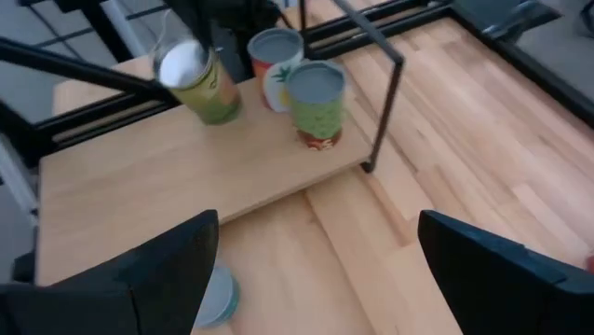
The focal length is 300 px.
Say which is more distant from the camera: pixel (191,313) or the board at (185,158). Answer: board at (185,158)
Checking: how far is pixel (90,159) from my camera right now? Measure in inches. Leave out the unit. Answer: 15.5
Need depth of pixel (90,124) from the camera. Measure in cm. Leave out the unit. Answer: 48.1
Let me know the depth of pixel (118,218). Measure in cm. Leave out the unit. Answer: 34.7
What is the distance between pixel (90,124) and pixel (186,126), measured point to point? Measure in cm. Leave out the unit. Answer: 19.5
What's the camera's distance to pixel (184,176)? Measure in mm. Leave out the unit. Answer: 369
